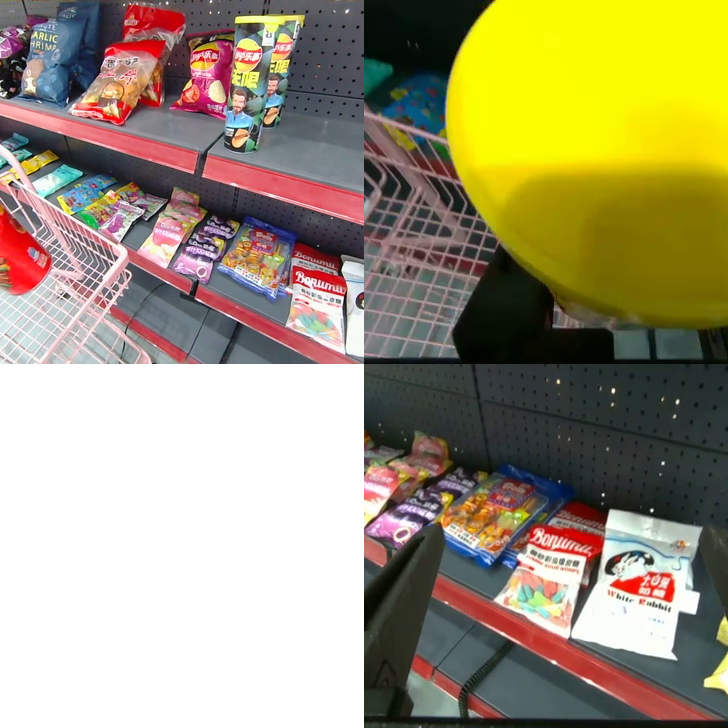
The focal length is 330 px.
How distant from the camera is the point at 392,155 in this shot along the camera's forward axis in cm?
53.9

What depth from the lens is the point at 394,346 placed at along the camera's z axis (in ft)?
3.091

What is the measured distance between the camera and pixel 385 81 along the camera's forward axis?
81.7cm

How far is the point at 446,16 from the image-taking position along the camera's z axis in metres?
0.763

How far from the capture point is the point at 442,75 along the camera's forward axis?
2.728 feet

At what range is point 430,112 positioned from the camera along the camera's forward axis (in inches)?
29.16

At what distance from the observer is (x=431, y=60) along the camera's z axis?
865mm

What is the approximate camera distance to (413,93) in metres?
0.769
